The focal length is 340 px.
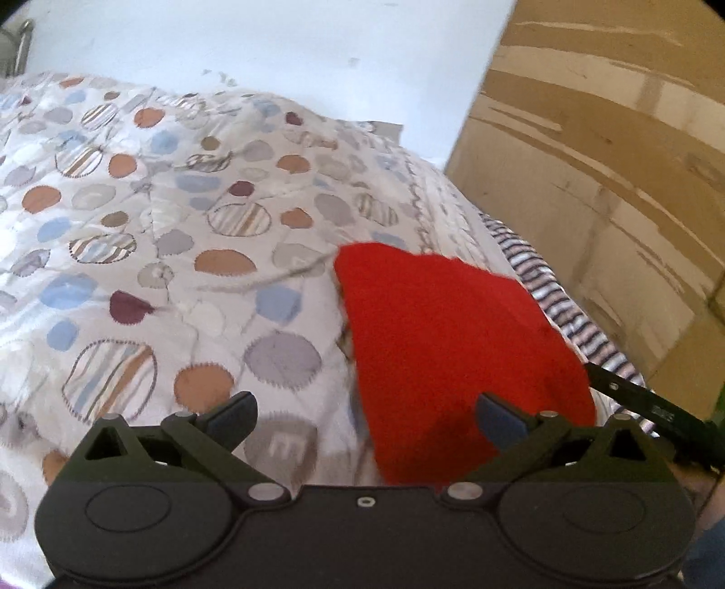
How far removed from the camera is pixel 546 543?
0.133 feet

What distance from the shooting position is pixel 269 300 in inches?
12.47

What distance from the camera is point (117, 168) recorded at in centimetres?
37.9

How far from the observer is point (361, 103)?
4.240 ft

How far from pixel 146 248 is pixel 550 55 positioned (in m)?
1.445

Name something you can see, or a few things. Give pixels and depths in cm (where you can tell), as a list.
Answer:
- black bar (652, 414)
- dotted quilt (181, 253): 32.3 cm

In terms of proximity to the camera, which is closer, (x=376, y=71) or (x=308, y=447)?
(x=308, y=447)

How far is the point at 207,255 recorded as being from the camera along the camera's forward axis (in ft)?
1.099

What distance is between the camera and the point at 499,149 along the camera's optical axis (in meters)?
1.198

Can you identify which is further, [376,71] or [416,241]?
[376,71]

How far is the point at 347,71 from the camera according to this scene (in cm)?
118.4

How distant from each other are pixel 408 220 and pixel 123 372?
502 mm

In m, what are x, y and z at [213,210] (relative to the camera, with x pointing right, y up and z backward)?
(-0.202, 0.137, -0.399)

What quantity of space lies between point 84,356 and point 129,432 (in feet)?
0.667

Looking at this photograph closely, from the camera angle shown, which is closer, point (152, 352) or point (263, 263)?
point (152, 352)

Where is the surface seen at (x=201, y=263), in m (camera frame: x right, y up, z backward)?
(-0.172, 0.052, -0.322)

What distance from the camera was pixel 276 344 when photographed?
28.3 cm

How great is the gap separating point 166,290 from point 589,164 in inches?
43.53
